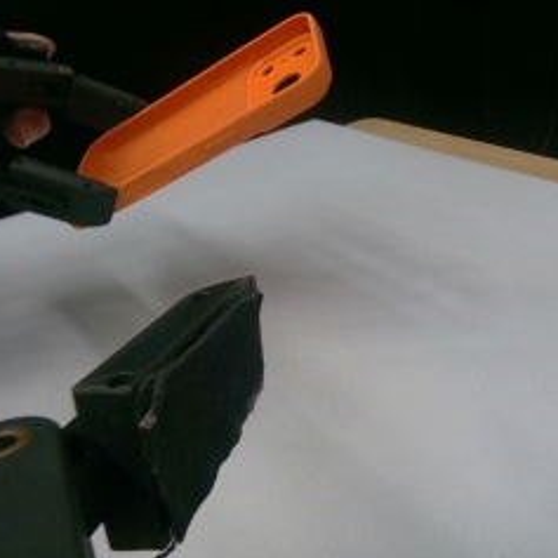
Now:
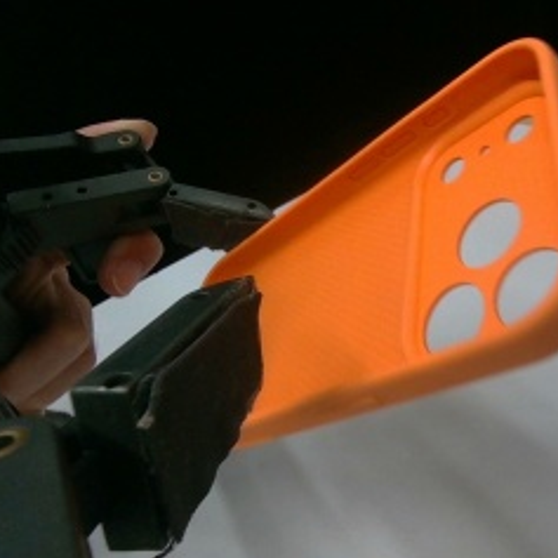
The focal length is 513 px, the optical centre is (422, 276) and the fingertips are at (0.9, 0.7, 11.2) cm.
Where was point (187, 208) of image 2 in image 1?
[89, 90]
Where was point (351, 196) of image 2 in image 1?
[205, 92]
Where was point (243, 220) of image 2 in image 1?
[129, 103]
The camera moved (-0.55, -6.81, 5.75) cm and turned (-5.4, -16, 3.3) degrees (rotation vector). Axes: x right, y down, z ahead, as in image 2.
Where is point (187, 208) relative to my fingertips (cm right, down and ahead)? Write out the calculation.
Same point in image 1: (89, 90)
Lens distortion: small
Corrected for the turn = (89, 90) rotated by (5.4, 16, -3.3) degrees = (248, 75)
Disparity in y = 75 - 208 = -133 px
Pixels from centre = 75 - 276 = -201 px
Depth = (focal length * move down - pixels from centre * move ahead) / disparity = (513 * (-6.81) - (-201) * 5.75) / (-133) = (-3493.53 - (-1155.75)) / (-133) = -2337.78 / (-133) = 17.6 cm
Right of the camera = (x - centre x) * depth / focal length = (187 - 422) * 17.6 / 513 = -8.1 cm
Down from the camera = (y - centre y) * depth / focal length = (208 - 276) * 17.6 / 513 = -2.3 cm
Offset = (right, down, depth) - fingertips = (-8.1, -2.3, 17.6) - (0.9, 0.7, 11.2) = (-9.0, -3.0, 6.4) cm
Would closing now pinch that exact spot? no
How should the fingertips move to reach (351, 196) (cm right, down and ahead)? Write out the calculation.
Same point in image 1: (205, 92)
Lens distortion: small
Corrected for the turn = (205, 92) rotated by (5.4, 16, -3.3) degrees = (344, 60)
Disparity in y = 60 - 196 = -136 px
Pixels from centre = 60 - 276 = -216 px
Depth = (focal length * move down - pixels from centre * move ahead) / disparity = (513 * (-6.81) - (-216) * 5.75) / (-136) = (-3493.53 - (-1242)) / (-136) = -2251.53 / (-136) = 16.6 cm
Right of the camera = (x - centre x) * depth / focal length = (351 - 422) * 16.6 / 513 = -2.3 cm
Down from the camera = (y - centre y) * depth / focal length = (196 - 276) * 16.6 / 513 = -2.6 cm
Offset = (right, down, depth) - fingertips = (-2.3, -2.6, 16.6) - (0.9, 0.7, 11.2) = (-3.2, -3.3, 5.4) cm
Would closing now pinch that exact spot? no
